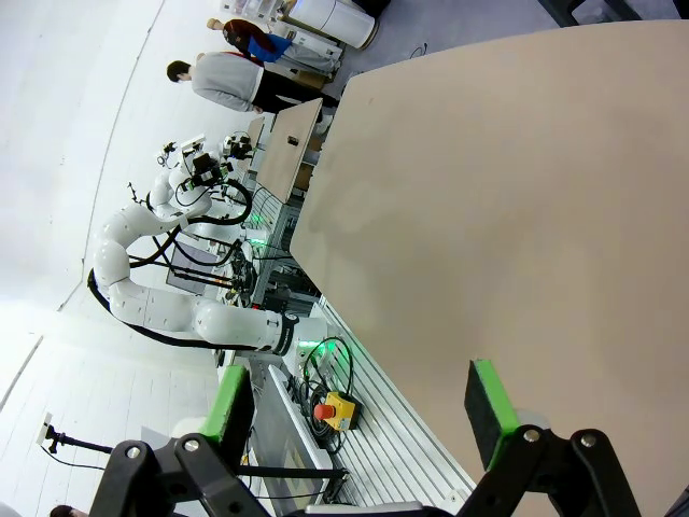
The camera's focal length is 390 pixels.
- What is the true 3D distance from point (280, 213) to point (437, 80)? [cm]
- About 156.9 centimetres apart.
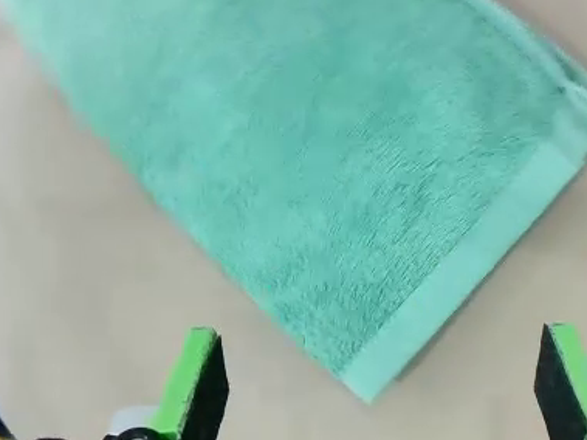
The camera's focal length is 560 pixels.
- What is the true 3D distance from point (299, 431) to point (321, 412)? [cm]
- About 1.9 centimetres apart.
